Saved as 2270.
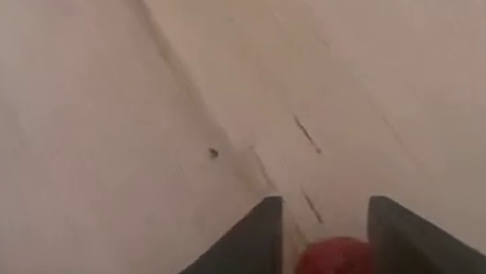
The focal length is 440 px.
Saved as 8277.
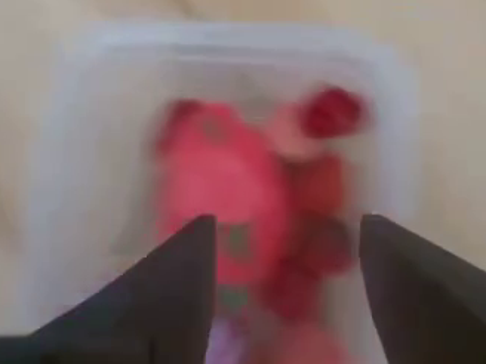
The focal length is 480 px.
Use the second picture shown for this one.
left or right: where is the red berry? right
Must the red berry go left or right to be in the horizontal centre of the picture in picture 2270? left
